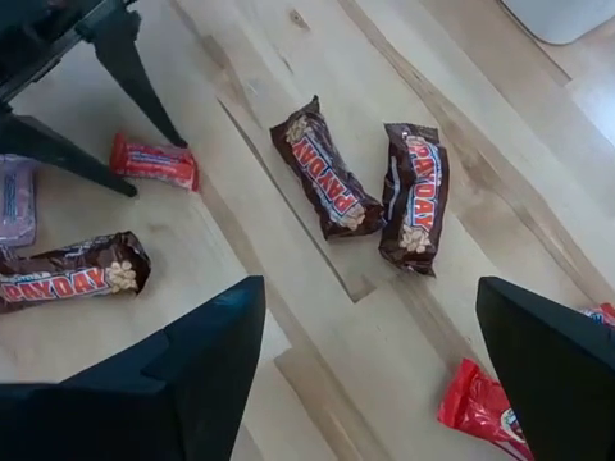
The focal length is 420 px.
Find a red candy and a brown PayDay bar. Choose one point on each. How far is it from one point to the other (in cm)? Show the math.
Red candy: pixel (167, 164), depth: about 25.8 cm
Brown PayDay bar: pixel (98, 268), depth: about 22.2 cm
Gap across the image: about 6.5 cm
Depth gap = 25.8 - 22.2 = 3.6 cm
Distance = sqrt(gap across the image^2 + depth gap^2) = sqrt(6.5^2 + 3.6^2) = 7.4 cm
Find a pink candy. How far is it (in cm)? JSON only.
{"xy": [16, 218], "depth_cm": 24.7}
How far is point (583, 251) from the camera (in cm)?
26.8
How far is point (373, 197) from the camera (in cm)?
27.0
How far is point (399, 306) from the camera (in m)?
0.250
